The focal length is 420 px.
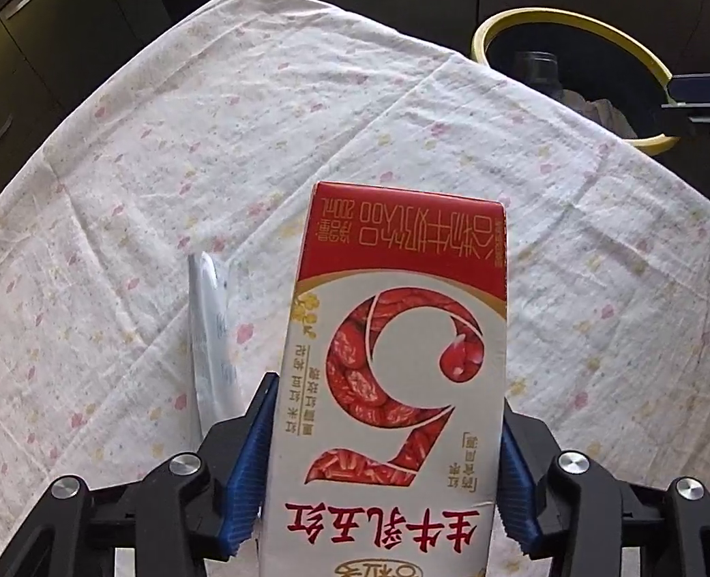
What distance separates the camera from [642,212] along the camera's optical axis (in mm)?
206

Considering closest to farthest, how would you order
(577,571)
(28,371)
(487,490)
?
(577,571), (487,490), (28,371)

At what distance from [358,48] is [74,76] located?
138.0 centimetres

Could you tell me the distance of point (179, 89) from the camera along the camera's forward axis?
305mm

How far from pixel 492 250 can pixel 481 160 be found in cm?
15.5

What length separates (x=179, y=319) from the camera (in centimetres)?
21.7

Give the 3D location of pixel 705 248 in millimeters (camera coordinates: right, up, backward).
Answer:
(215, 24, -191)

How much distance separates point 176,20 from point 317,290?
143.8 cm

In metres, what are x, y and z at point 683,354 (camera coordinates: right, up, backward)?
(0.173, -0.036, -0.170)

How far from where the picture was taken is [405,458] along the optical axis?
8.7 centimetres

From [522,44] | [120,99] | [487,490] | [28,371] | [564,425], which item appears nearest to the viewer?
[487,490]

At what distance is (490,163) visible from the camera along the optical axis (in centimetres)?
23.2

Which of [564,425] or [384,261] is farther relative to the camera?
[564,425]

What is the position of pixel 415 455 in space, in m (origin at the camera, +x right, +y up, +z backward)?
(0.013, -0.037, -0.087)

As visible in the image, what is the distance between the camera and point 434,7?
0.715 meters

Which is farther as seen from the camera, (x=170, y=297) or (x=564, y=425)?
(x=170, y=297)

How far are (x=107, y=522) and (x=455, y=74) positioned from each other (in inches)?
12.26

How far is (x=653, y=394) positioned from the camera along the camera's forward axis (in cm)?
16.6

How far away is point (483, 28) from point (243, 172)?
0.300 meters

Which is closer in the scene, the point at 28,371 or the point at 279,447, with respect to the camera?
the point at 279,447

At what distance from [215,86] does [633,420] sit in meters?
0.362

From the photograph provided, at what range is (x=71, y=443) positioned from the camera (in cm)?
19.5

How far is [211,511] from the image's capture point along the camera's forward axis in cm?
6.9
